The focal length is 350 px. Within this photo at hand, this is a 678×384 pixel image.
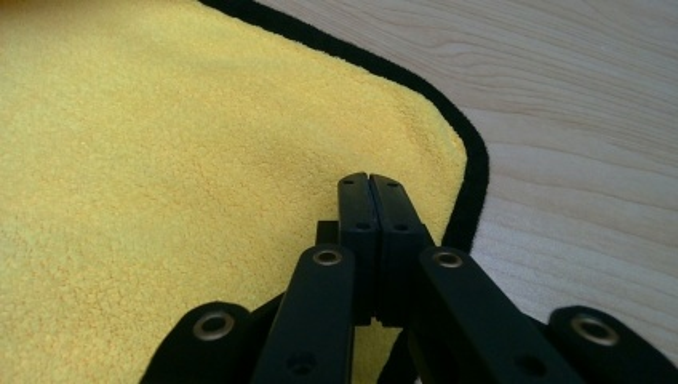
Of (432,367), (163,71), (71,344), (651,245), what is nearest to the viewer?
(432,367)

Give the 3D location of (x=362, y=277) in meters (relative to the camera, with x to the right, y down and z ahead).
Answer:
(0.005, 0.019, 0.078)

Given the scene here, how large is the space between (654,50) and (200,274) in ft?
0.751

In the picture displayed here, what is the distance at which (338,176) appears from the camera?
12.6 centimetres

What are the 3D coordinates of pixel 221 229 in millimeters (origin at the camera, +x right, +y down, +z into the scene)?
(-40, 13, 118)

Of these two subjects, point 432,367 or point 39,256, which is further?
point 39,256

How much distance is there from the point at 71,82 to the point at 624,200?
0.710 ft

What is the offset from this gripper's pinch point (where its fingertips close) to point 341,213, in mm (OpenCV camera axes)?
(-8, -1, -29)

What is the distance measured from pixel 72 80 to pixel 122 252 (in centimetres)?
7.7

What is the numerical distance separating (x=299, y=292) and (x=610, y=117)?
0.157 meters

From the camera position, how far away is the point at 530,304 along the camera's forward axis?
0.107m

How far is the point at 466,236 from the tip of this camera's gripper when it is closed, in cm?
3.5

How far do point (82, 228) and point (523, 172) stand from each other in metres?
0.155

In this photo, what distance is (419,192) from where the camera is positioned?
128 millimetres

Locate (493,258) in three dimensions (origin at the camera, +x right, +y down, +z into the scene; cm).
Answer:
(5.0, 2.2, 11.2)

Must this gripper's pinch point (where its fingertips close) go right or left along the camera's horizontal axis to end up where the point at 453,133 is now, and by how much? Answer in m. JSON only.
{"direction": "right", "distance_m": 0.036}

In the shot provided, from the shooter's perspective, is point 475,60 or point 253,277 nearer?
point 253,277

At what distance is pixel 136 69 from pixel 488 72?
0.486 ft

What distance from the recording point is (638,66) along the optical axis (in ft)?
0.536

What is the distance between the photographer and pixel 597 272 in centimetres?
11.3

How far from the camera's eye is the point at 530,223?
0.119m

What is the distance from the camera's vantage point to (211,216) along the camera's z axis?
0.392ft

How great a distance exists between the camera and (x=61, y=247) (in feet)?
0.360

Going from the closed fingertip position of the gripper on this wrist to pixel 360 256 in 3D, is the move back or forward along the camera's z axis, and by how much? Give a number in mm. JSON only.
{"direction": "back", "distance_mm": 35}

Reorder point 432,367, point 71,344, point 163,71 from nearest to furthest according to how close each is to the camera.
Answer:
1. point 432,367
2. point 71,344
3. point 163,71

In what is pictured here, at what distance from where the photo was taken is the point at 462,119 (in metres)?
0.138
